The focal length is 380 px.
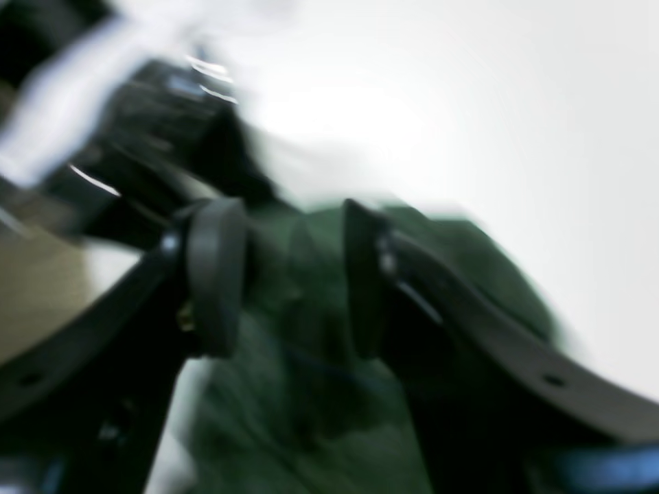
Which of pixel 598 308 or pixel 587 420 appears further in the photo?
pixel 598 308

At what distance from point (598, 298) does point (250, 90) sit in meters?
0.236

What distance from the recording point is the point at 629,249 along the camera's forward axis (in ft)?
0.685

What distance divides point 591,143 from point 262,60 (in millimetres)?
203

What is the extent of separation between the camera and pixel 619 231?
21.1 cm

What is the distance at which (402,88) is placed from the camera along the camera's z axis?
0.233 meters

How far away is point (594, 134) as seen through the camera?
220 mm

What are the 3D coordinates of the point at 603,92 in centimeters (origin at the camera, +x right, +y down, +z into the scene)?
(15.7, -8.9, 22.3)

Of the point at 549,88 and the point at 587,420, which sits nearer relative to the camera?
the point at 587,420

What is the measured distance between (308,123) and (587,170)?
16.3 centimetres

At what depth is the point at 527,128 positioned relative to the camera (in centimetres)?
22.3

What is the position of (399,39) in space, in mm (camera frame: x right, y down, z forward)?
(43, -129, 235)

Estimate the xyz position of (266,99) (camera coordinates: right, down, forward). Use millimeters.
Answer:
(-41, -95, 240)

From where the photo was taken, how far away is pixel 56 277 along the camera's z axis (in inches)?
38.61

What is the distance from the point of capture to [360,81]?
0.775ft

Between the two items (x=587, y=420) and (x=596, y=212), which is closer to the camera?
(x=587, y=420)

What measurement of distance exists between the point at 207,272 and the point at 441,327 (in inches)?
1.98

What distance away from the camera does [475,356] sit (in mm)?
62

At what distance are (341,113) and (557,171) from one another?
0.129m

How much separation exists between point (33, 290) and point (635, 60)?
1257mm

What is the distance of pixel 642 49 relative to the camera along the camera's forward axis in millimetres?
223
